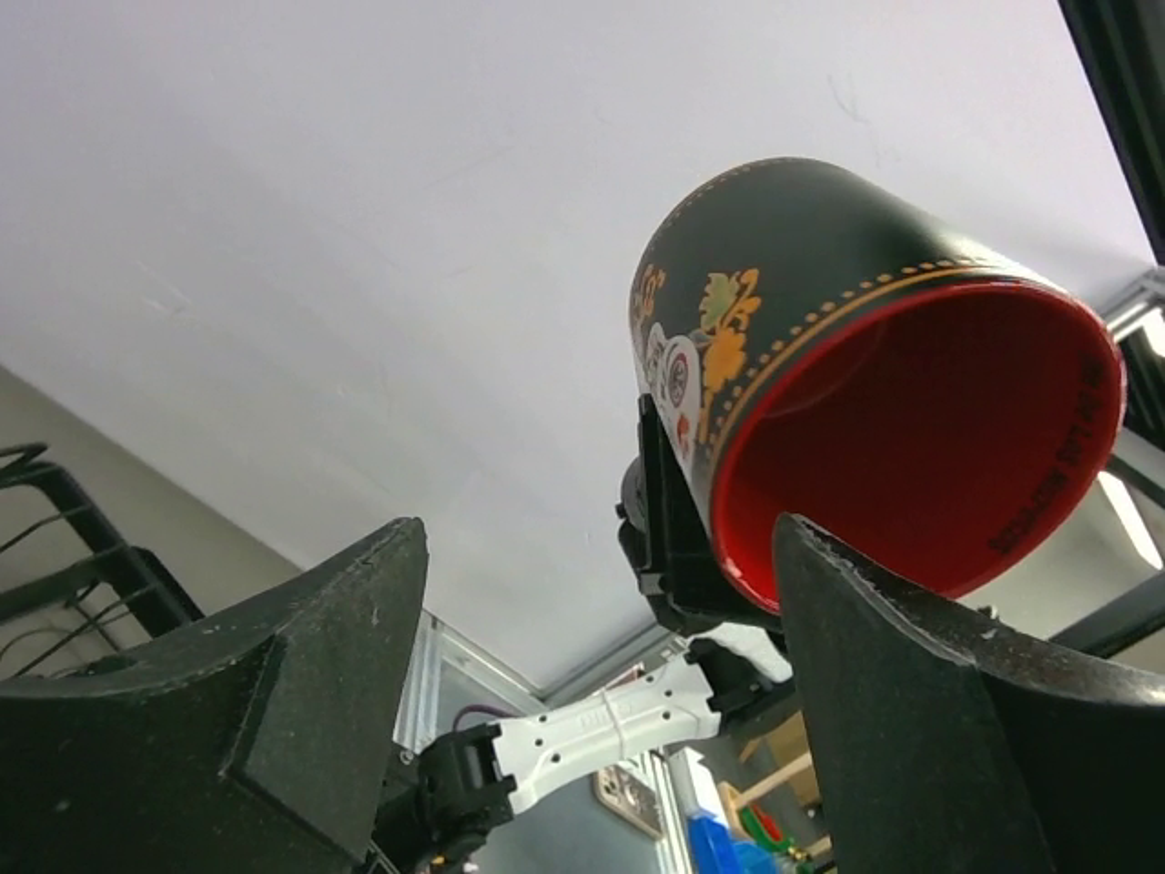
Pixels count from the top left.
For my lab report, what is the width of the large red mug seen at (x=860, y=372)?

13.6 cm

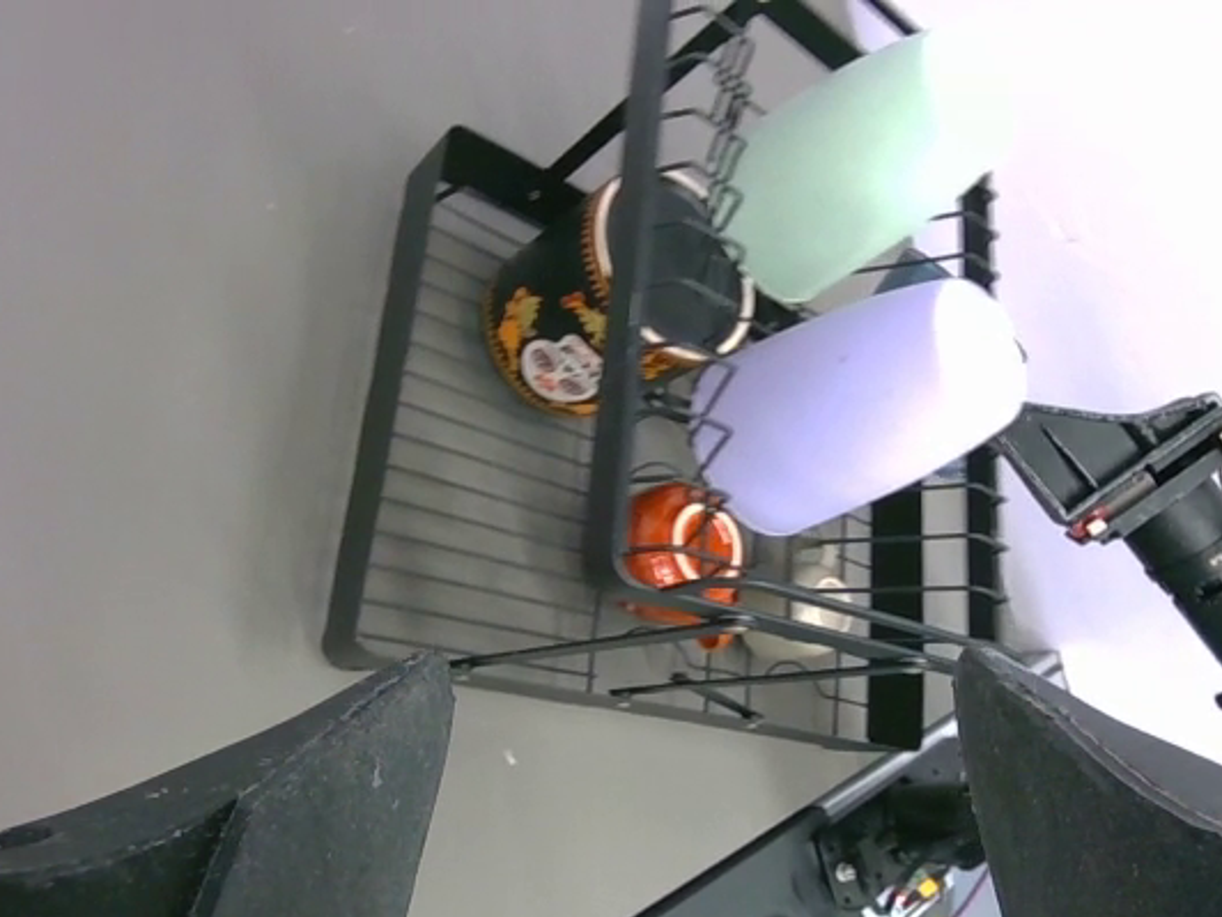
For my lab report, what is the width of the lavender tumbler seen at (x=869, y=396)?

6.6 cm

